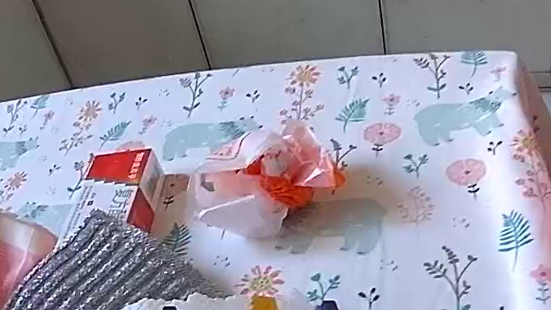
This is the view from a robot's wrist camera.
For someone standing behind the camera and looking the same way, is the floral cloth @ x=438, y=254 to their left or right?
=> Right
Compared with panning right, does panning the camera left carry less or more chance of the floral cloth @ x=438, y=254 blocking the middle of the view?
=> Less
